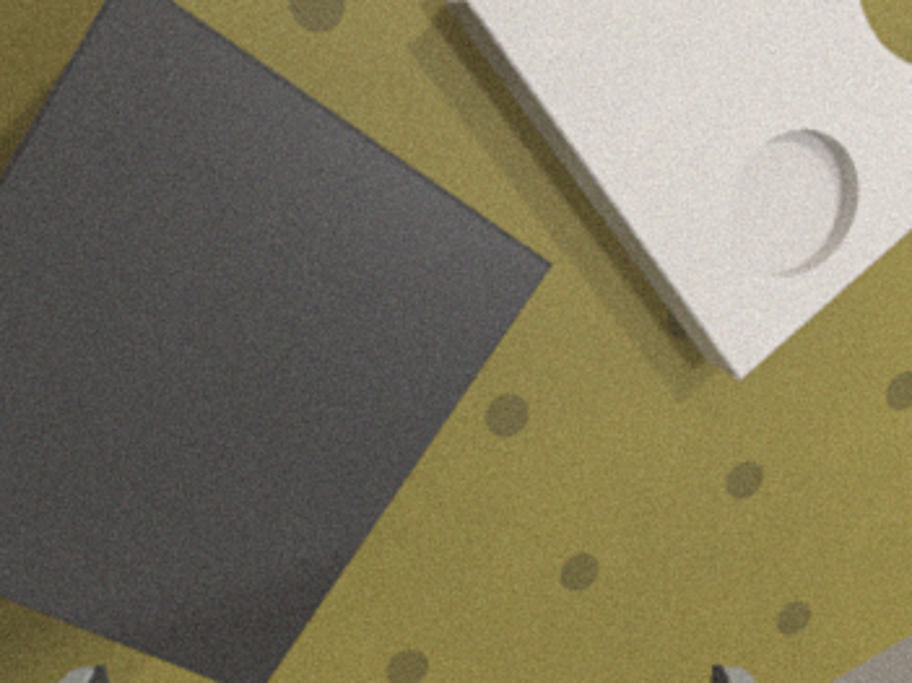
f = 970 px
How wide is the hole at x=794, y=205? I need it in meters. ~0.030 m
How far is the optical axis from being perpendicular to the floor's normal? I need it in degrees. ~67°
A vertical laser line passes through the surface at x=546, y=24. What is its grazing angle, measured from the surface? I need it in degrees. ~90°
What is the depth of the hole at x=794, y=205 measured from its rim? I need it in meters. ~0.004 m
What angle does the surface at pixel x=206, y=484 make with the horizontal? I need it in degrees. ~0°
